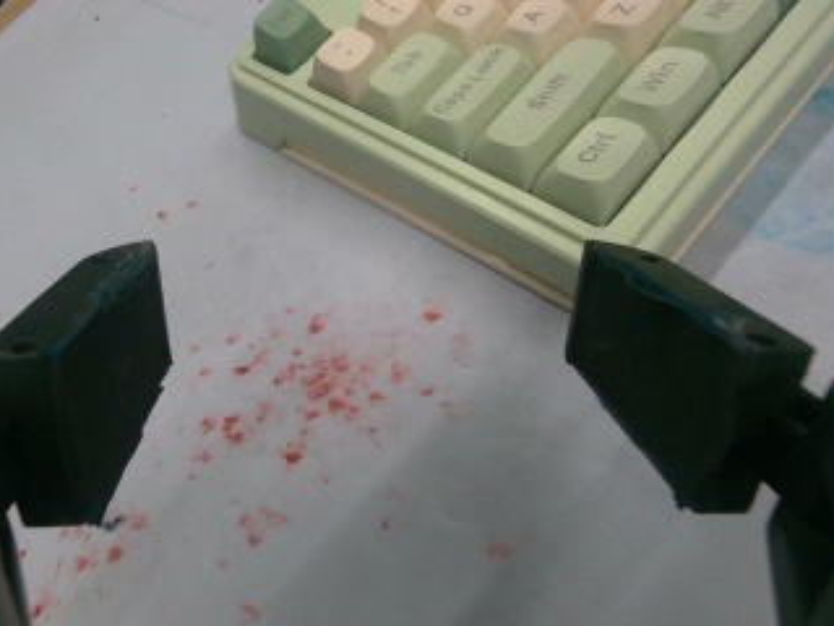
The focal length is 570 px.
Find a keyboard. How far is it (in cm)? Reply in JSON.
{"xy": [548, 123], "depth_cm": 12.7}
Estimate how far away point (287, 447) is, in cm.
14.3
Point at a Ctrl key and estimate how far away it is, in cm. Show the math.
Position in the image: (608, 157)
Edges: (566, 209), (635, 124)
Size in pixels = √((635 - 566)² + (209 - 124)²) = 109 px
Real size ≈ 2.3 cm
Depth = focal length × real size / size in pixels = 570 × 2.3 / 109 = 12.0 cm
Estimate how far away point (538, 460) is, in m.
0.12
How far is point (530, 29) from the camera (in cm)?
14.3
